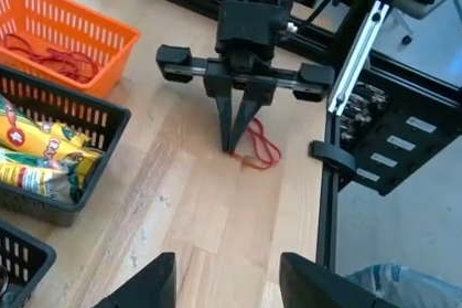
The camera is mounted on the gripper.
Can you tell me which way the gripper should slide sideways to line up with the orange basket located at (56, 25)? left
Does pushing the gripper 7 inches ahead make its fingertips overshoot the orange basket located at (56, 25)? nope
